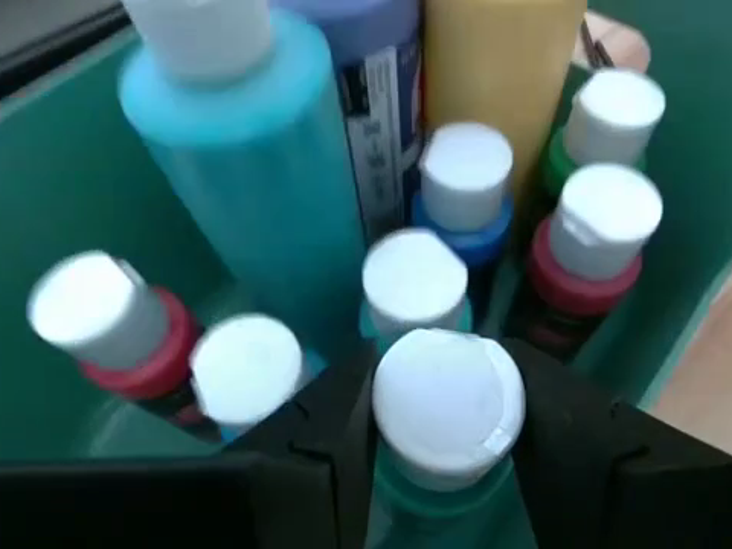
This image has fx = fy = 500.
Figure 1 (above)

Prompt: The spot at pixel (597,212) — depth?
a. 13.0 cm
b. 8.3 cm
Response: a.

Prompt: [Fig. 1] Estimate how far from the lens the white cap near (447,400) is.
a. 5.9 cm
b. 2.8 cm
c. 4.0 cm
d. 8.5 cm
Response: d.

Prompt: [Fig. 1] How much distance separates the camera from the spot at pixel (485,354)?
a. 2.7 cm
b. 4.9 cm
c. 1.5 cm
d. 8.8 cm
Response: d.

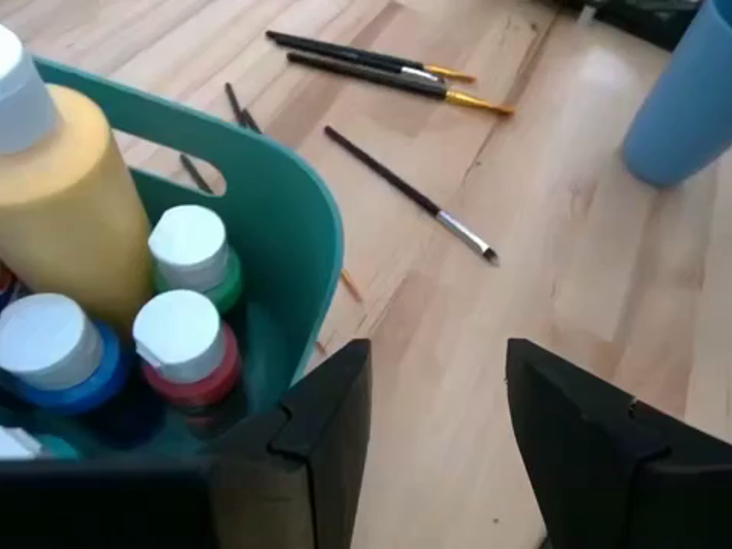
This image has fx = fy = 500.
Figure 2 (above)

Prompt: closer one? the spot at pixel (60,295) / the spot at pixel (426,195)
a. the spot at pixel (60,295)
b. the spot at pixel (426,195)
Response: a.

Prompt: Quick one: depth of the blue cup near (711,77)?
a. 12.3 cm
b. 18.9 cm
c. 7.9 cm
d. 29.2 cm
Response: d.

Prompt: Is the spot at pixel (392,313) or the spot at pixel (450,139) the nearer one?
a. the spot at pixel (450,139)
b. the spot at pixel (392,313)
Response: b.

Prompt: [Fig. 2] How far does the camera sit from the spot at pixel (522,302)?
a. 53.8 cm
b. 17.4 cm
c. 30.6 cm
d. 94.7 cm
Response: c.

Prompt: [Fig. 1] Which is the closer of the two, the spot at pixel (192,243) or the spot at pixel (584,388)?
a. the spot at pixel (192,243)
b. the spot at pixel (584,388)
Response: b.

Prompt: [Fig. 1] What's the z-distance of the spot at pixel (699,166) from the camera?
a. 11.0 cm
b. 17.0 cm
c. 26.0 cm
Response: b.

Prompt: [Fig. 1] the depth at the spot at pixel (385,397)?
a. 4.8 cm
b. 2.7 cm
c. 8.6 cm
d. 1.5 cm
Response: c.

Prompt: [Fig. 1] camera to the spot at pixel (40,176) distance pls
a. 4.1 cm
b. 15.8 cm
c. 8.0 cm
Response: b.

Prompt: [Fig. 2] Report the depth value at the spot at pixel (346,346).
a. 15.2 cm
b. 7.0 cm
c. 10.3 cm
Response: c.

